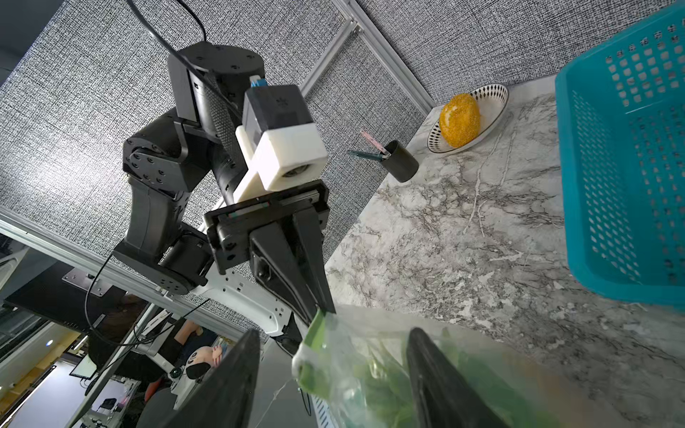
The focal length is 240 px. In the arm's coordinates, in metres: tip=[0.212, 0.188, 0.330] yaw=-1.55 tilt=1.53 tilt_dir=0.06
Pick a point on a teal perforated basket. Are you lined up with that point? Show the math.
Teal perforated basket: at (607, 177)
Spot straight below the gripper: below the picture
Error right in the picture ≈ 0.214 m
Error up in the picture ≈ 0.224 m
Picture right, in the arm's axes = (cos(yaw), sin(yaw)) = (cos(-1.55), sin(-1.55)) = (0.021, -1.000)
Picture up, in the arm's axes = (-sin(yaw), cos(yaw)) = (1.000, 0.021)
Move = error right × picture right + error up × picture up = 0.214 × (0.021, -1.000) + 0.224 × (1.000, 0.021) = (0.228, -0.209) m
Goal = tip + move = (0.212, 0.188) + (0.228, -0.209) = (0.440, -0.021) m
Distance to move = √(0.228² + (-0.209)²) = 0.309 m
Lined up (within 0.02 m)? 0.309 ≥ 0.02, so no
